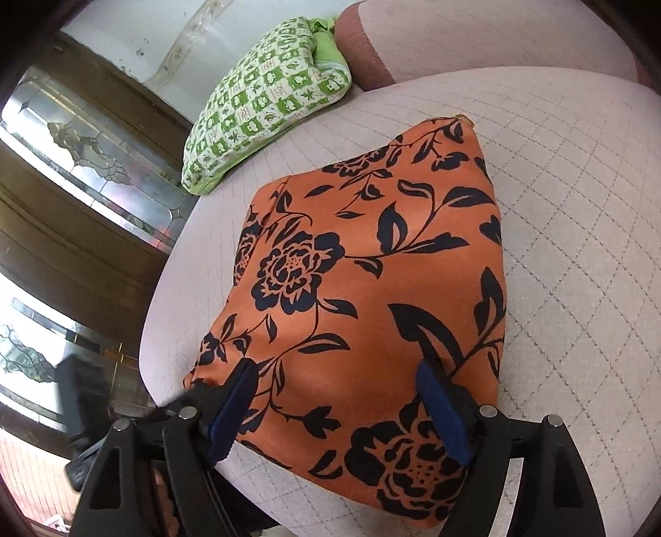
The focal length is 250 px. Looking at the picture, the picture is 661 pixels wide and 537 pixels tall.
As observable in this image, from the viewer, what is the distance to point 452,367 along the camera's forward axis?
10.5 centimetres

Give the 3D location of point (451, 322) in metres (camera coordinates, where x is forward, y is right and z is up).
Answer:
(0.113, 0.056, -0.017)

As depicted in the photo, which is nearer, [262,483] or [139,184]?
[262,483]

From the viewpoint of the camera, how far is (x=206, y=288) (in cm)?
36.7

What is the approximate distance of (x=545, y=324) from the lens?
0.113 m

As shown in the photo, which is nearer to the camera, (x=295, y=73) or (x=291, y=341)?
(x=291, y=341)

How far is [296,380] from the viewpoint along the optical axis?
135mm

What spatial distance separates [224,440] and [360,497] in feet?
0.260

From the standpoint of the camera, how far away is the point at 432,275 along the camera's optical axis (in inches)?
4.93

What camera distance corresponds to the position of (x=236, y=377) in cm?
9.4

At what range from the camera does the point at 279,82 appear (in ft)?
1.167

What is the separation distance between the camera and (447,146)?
15.2cm

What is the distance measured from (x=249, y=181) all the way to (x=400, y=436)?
0.509m

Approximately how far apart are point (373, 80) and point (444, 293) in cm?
52.0

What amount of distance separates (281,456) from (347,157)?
1.106 feet

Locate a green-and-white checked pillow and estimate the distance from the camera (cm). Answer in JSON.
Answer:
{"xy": [265, 103], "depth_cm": 39.1}

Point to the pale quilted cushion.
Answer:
(578, 248)

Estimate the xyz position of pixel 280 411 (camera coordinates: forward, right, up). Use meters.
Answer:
(0.132, -0.032, -0.072)

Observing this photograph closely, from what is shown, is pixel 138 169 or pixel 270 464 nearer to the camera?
pixel 270 464
